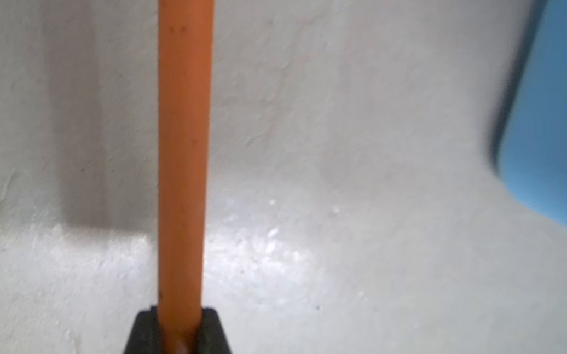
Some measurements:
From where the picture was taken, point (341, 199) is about 13.6 cm away.
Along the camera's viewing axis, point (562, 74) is 12.5 cm out.
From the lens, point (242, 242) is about 12.9 cm away.
